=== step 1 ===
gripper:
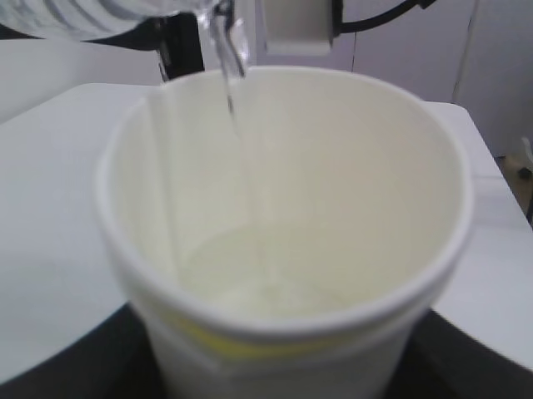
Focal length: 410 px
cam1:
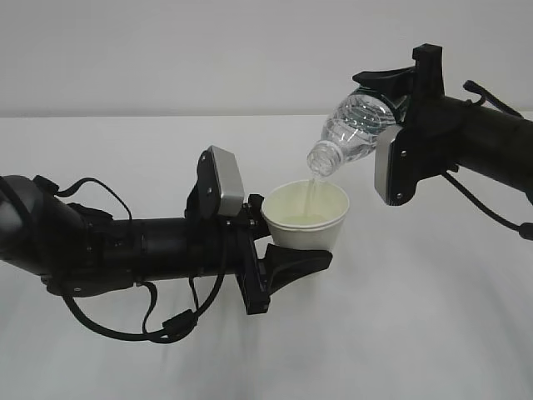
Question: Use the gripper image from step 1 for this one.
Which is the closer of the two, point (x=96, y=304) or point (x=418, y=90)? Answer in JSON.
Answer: {"value": "point (x=96, y=304)"}

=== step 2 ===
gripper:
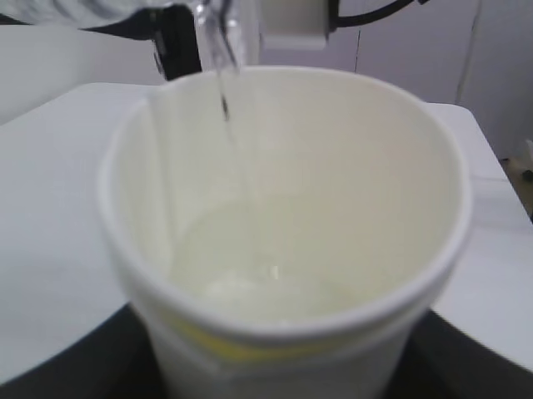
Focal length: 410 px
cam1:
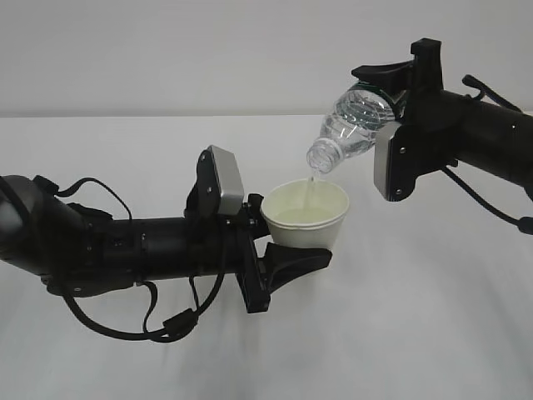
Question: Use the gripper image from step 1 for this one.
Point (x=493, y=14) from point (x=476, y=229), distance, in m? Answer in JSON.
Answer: {"value_m": 1.089}

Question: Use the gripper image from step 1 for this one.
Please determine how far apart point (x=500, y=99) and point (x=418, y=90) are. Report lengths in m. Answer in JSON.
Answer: {"value_m": 0.248}

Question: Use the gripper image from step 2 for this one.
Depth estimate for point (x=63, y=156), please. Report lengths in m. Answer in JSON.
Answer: {"value_m": 0.427}

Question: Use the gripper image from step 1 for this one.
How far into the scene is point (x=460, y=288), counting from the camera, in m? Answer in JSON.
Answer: {"value_m": 0.263}

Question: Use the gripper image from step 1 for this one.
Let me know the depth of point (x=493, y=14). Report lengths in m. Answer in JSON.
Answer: {"value_m": 1.152}

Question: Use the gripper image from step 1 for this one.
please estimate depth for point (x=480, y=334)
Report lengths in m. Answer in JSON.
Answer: {"value_m": 0.232}

